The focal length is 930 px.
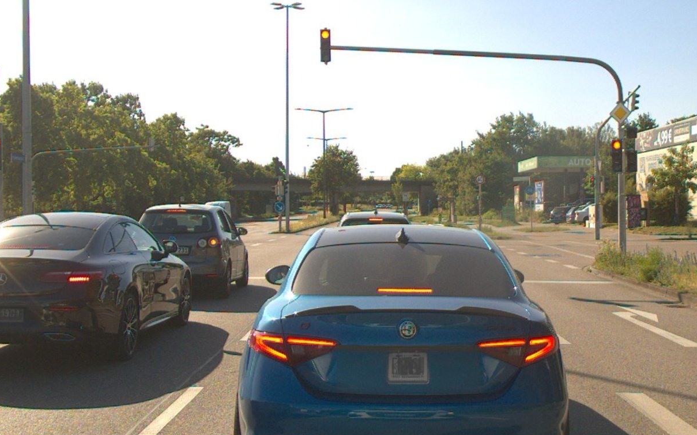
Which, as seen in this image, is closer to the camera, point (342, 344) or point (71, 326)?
point (342, 344)

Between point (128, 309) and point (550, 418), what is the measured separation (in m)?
5.61

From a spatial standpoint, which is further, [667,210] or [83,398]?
[667,210]

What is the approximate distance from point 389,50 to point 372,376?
20.7 metres

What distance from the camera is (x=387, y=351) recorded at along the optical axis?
15.1 feet

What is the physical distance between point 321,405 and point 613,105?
2130cm

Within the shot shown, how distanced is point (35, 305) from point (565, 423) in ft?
18.6

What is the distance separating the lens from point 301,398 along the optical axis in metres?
4.52

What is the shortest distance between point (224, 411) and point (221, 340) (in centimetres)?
404

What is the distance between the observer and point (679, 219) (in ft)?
177

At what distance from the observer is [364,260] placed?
196 inches

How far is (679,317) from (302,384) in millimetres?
10620

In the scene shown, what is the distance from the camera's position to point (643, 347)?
10711 mm

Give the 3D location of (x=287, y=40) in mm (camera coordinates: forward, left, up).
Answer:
(61395, 3988, 11073)

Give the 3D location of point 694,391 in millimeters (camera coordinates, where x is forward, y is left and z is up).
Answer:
(8044, -3045, -1463)

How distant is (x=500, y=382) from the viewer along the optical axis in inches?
179

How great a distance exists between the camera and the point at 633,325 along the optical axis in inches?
507

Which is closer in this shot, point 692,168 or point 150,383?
point 150,383

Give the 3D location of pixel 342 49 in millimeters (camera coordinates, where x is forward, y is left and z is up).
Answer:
(24692, 156, 4235)

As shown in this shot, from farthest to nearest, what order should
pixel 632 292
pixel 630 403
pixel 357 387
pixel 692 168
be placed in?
1. pixel 692 168
2. pixel 632 292
3. pixel 630 403
4. pixel 357 387

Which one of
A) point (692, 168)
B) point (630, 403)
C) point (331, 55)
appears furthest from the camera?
point (692, 168)

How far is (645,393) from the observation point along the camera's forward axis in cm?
782

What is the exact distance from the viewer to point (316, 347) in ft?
15.2
